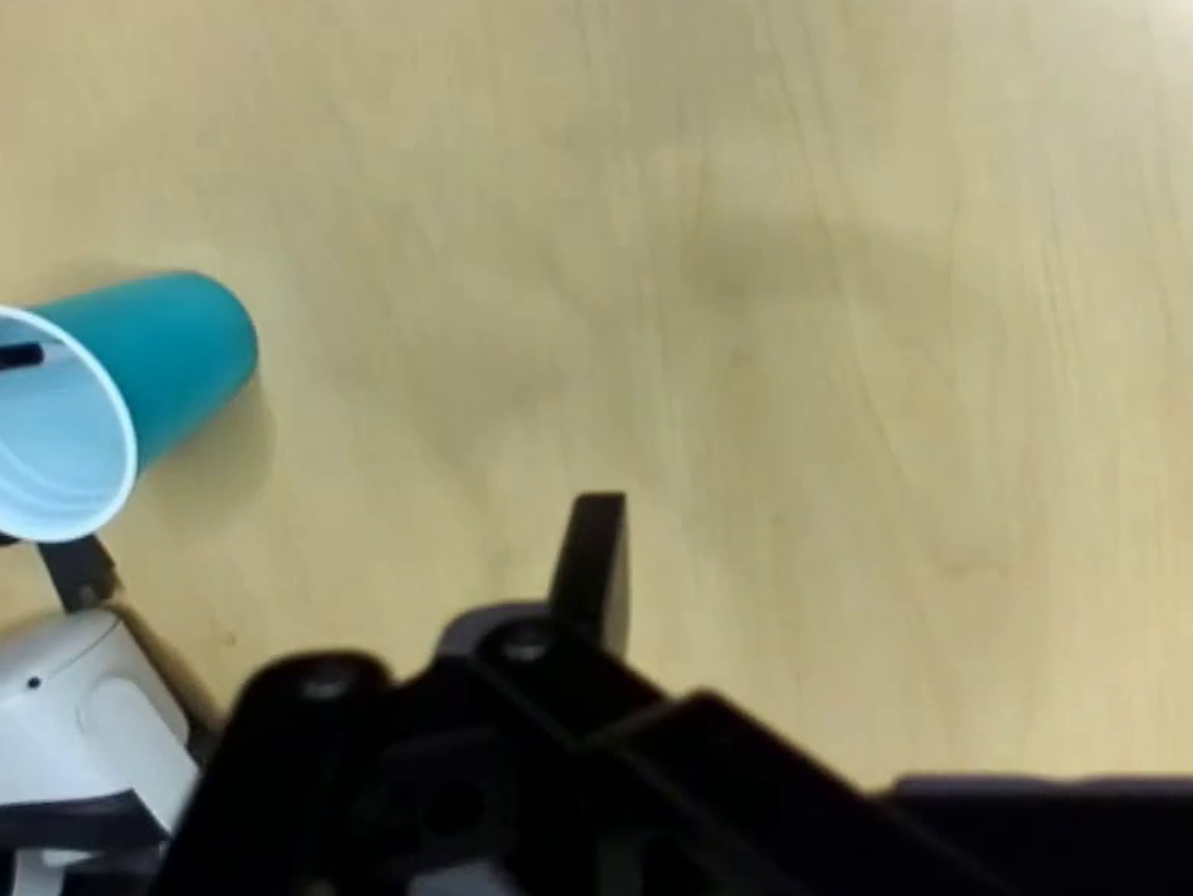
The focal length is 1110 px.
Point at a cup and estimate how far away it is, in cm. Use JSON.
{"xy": [34, 444], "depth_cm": 46.9}
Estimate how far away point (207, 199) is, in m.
0.50
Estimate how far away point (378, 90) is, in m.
0.47
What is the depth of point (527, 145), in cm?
47.1
